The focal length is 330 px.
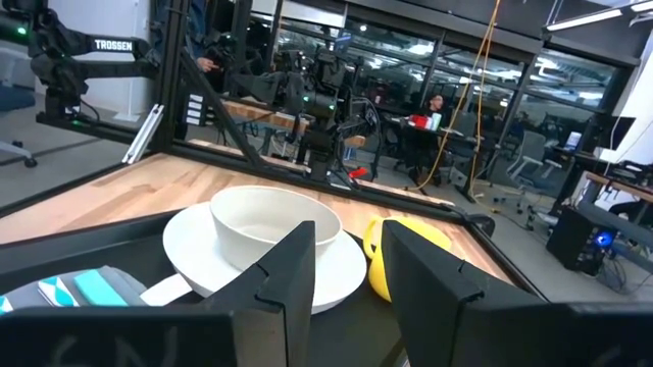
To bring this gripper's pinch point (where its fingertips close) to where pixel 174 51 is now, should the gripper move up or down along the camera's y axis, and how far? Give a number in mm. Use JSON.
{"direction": "up", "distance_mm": 296}

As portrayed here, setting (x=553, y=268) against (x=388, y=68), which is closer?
(x=553, y=268)

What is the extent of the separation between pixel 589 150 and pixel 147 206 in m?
4.376

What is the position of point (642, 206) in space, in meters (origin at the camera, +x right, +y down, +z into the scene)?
(2.925, 0.226, 3.012)

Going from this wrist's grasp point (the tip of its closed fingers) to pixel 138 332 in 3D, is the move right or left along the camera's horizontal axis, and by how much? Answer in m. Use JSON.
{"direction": "left", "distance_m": 0.030}

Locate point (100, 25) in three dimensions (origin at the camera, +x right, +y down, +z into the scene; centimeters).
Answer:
(-232.4, -162.3, 340.8)

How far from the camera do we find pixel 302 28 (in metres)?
4.313

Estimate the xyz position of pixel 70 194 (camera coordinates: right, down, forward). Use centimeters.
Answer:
(-37.8, 1.8, 49.0)

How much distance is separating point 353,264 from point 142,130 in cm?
53.4

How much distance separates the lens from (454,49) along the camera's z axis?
424.1cm

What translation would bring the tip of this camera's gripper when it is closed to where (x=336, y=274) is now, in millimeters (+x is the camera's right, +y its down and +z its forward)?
(6, 104, 329)

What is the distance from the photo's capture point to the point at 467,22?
4.155 m

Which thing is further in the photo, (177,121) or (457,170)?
(457,170)

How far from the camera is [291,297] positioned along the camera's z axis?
0.061 m

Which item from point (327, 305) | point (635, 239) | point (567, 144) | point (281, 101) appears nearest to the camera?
point (327, 305)

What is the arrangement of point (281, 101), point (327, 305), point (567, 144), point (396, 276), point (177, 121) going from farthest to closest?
point (567, 144)
point (177, 121)
point (281, 101)
point (327, 305)
point (396, 276)

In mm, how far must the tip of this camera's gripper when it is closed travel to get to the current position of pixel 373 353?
273

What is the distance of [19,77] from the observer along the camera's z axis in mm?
2880

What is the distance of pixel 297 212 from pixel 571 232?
352.2cm

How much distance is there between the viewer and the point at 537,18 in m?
4.125

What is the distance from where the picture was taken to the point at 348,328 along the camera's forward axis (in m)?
0.355

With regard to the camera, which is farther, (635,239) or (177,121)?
(635,239)

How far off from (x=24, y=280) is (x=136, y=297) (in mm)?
103

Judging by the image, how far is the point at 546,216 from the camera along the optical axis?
3.810 metres

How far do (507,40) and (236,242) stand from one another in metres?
4.887

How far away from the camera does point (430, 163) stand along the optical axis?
175.29 inches
